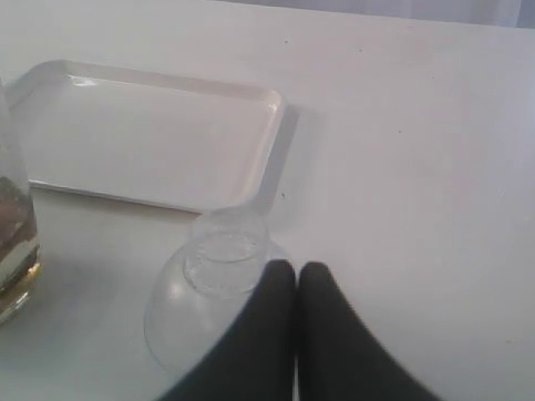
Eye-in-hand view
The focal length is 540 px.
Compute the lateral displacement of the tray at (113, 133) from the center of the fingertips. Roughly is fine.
About 0.15 meters left, I think.

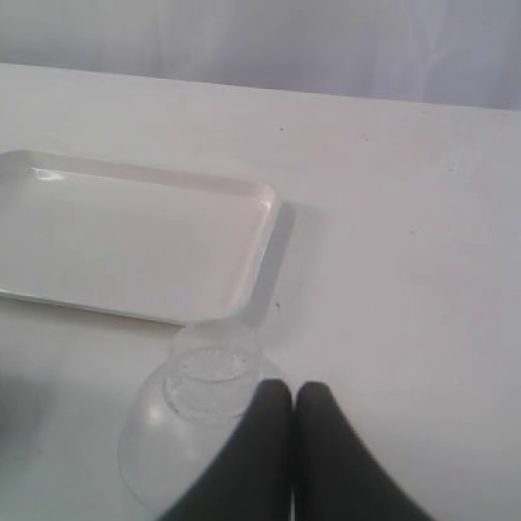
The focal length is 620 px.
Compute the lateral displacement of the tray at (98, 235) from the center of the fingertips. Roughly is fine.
About 0.14 meters left, I think.

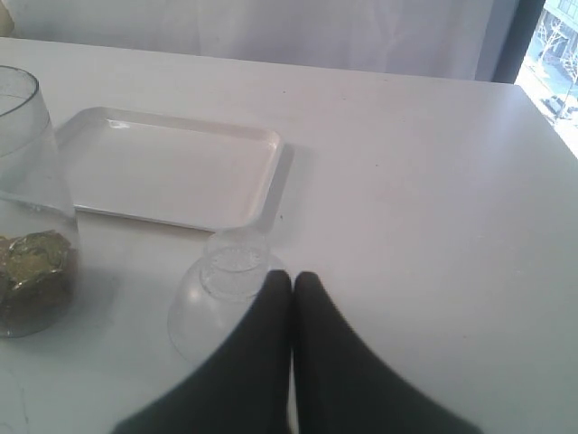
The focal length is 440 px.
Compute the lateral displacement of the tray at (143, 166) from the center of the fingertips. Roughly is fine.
About 0.15 meters left, I think.

